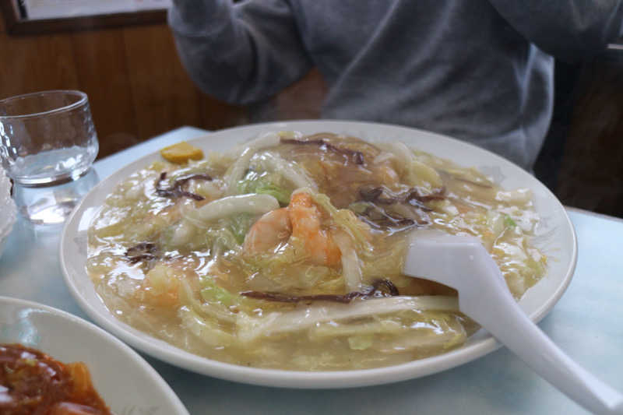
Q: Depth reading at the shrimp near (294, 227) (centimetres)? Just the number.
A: 29.8
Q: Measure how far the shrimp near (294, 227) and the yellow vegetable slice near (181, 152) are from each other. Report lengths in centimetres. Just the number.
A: 16.7
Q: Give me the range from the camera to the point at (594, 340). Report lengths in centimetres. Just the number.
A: 27.6
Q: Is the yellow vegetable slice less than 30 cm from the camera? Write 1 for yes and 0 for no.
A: 0
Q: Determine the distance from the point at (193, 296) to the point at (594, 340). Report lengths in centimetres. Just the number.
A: 18.6
